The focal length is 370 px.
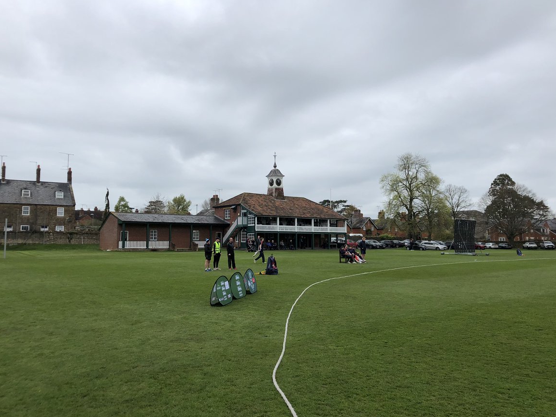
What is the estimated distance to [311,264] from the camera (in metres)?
22.9

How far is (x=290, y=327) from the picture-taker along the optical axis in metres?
7.26

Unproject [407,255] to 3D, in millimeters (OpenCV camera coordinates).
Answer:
(12525, 4533, 35703)

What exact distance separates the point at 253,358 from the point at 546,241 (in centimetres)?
7082

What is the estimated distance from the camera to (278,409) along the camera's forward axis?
12.9 ft

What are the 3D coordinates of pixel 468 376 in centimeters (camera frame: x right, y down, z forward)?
(249, 219, 482)

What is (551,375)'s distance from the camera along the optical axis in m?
4.84

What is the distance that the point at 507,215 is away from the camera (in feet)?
207

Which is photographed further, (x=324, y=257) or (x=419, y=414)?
(x=324, y=257)

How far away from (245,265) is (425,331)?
52.2ft

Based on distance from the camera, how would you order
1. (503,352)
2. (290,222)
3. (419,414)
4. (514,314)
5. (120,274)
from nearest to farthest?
(419,414), (503,352), (514,314), (120,274), (290,222)

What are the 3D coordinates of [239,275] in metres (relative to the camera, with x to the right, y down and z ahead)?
(-1.14, 2.01, 11.11)

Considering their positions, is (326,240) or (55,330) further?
(326,240)

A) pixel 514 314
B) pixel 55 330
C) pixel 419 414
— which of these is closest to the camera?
pixel 419 414

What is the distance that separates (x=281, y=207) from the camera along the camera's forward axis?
181ft

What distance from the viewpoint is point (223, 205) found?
54705mm

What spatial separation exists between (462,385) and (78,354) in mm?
5439

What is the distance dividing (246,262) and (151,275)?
9.91m

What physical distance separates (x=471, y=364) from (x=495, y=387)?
0.79m

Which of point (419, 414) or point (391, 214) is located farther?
point (391, 214)

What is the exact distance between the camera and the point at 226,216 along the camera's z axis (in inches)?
2131

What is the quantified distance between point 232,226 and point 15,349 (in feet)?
149

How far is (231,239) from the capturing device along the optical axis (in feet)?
69.8
